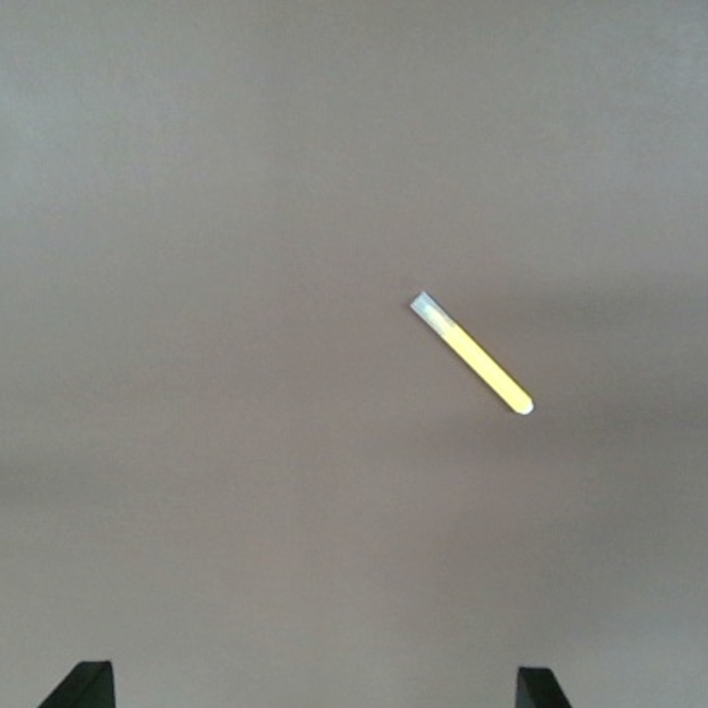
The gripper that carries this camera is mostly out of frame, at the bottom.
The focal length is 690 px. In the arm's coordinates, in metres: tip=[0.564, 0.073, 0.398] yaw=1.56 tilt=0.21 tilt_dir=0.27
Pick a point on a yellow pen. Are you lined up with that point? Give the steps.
Yellow pen: pixel (470, 354)
Where the gripper would land: (317, 345)
Gap right in the image ~ 0.121 m
Gap up in the image ~ -0.008 m
Image right, in the arm's axes = (cos(yaw), sin(yaw)) = (cos(1.56), sin(1.56)) = (0.011, 1.000)
Image up, in the arm's axes = (-sin(yaw), cos(yaw)) = (-1.000, 0.011)
Move = gap right * image right + gap up * image up = 0.121 * (0.011, 1.000) + (-0.008) * (-1.000, 0.011) = (0.009, 0.121) m
New position = tip + move = (0.564, 0.073) + (0.009, 0.121) = (0.573, 0.194) m
Length of the move = sqrt(0.009**2 + 0.121**2) = 0.121 m
Lined up (within 0.02 m)? 0.121 >= 0.02, so no
